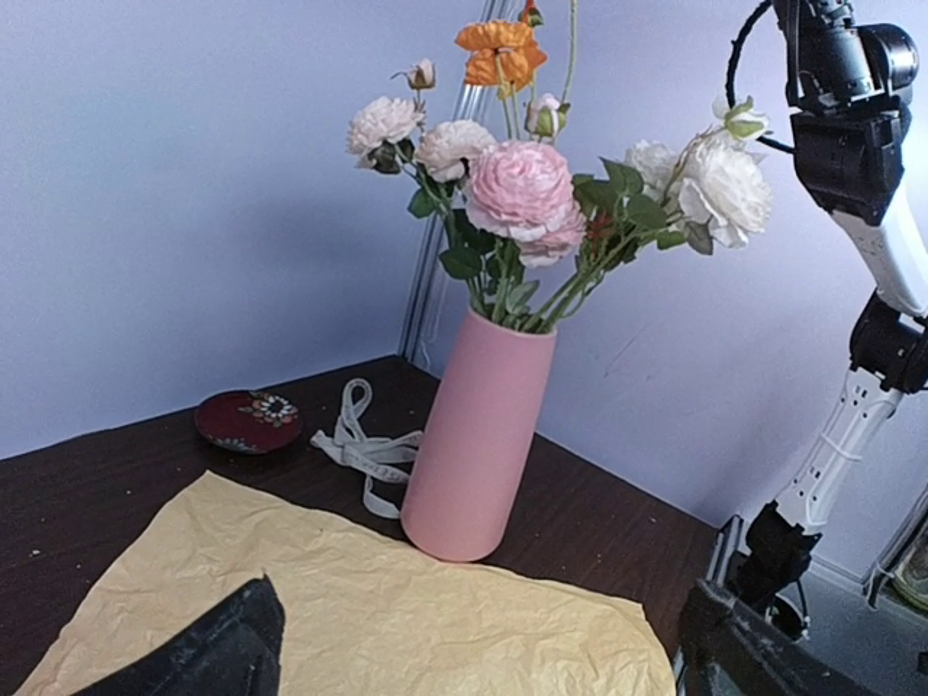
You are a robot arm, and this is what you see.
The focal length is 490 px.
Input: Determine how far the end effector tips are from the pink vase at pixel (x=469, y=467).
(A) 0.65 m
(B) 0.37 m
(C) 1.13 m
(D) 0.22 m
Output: (B) 0.37 m
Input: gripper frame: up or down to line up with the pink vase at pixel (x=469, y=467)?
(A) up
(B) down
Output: (B) down
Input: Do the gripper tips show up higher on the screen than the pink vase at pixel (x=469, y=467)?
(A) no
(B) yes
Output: (A) no
